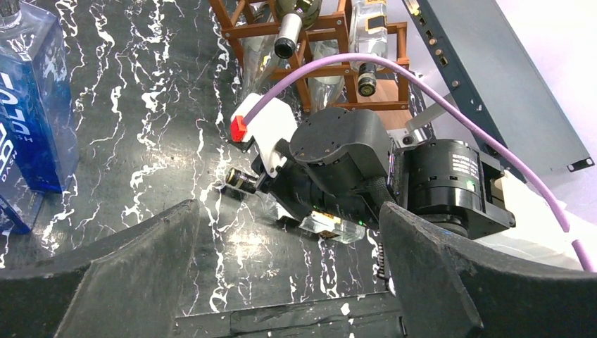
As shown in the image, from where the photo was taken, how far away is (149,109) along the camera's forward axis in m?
0.525

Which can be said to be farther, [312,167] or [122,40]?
[122,40]

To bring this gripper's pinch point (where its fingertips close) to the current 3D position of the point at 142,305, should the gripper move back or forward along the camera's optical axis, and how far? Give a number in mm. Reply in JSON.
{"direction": "back", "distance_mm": 53}

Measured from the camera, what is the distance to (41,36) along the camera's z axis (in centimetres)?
22.0

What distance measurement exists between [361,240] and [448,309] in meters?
0.590

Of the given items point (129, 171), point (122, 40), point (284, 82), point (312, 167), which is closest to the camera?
point (312, 167)

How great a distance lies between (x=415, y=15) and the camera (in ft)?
1.918

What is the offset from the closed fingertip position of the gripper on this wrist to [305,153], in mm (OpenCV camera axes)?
(12, -32, 85)

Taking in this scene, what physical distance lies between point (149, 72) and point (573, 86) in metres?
0.968

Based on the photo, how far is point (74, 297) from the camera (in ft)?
0.217

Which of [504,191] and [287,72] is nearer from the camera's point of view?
[504,191]

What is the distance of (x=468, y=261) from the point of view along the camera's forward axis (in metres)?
0.077

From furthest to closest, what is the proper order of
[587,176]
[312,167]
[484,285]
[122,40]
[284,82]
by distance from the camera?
[587,176] > [122,40] > [284,82] > [312,167] > [484,285]

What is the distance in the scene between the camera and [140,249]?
9.5 centimetres

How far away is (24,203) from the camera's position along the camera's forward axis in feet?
1.118

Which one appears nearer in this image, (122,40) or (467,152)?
(467,152)

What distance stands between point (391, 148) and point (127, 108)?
17.63 inches

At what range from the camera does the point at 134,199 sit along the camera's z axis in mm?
459

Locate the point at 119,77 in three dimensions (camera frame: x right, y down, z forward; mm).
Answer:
(-299, -163, 519)

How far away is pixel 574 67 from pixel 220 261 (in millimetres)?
936

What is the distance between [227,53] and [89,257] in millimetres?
654

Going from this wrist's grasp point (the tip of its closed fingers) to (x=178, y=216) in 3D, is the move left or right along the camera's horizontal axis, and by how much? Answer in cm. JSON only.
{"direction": "left", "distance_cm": 4.5}

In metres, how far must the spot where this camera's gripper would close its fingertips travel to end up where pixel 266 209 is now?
0.422

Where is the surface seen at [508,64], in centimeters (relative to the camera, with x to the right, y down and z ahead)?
(43.7, -21.8, 60.9)

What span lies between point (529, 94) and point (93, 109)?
0.797 meters

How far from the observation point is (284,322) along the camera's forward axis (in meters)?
0.508

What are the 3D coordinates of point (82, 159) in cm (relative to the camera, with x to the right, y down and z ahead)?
(-31.0, -1.8, 44.4)
